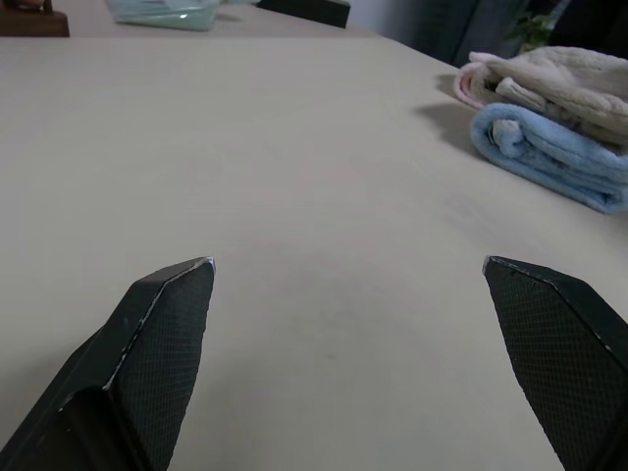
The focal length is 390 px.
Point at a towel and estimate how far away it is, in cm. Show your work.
Pixel: (524, 142)
Edges: (540, 184), (567, 128)
Apparent span = √((567 - 540)² + (184 - 128)²) = 62 px
Actual span ≈ 5.1 cm
Distance from the camera = focal length · actual span / apparent span = 390 · 5.1 / 62 = 32.1 cm
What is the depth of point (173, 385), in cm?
7.3
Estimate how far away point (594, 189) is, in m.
0.34
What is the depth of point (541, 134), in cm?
33.6
